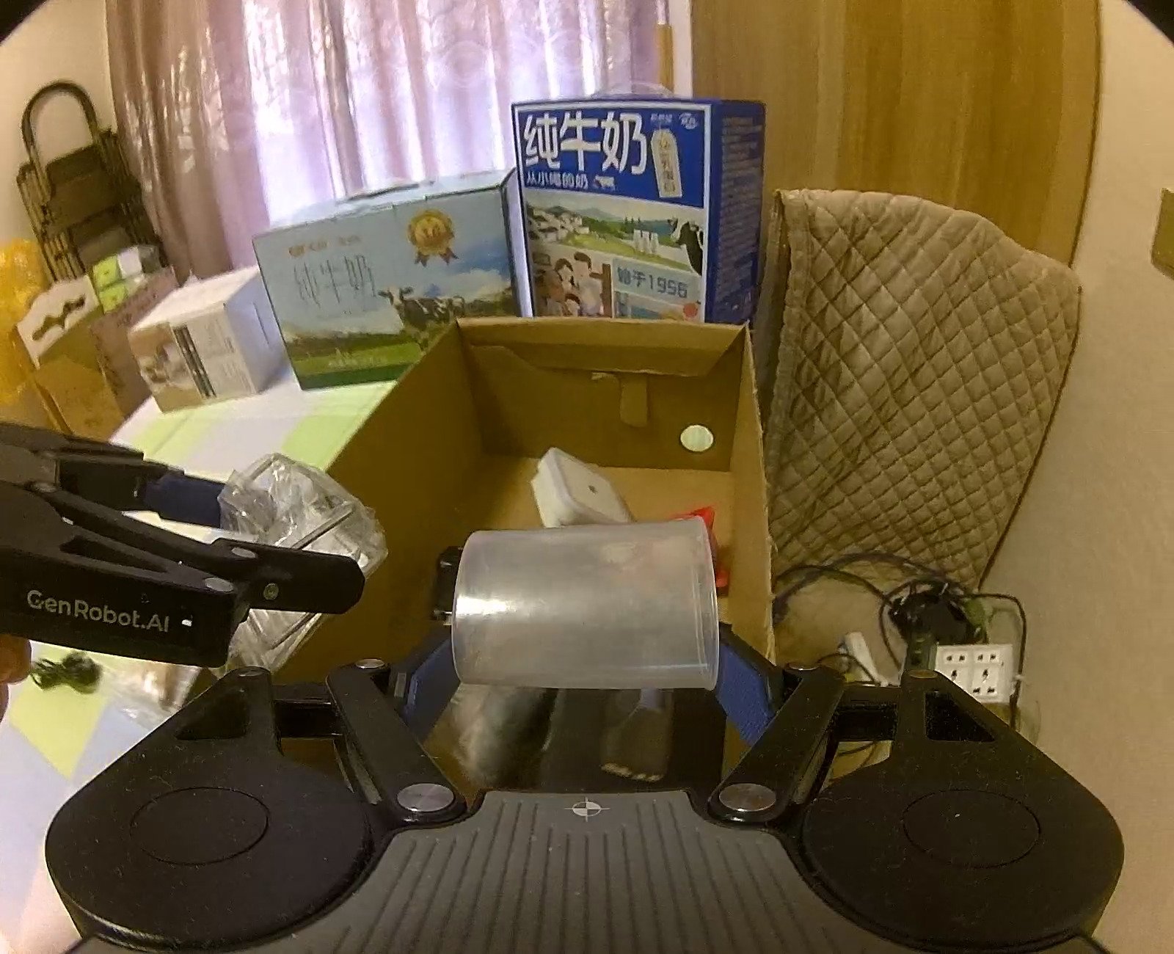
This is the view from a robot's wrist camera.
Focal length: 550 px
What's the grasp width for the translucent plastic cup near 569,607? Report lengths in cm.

4.1

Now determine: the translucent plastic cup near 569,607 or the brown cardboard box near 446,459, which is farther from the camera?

brown cardboard box

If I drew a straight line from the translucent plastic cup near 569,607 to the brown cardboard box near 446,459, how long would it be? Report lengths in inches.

11.4

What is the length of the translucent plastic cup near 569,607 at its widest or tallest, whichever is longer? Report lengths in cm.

6.3

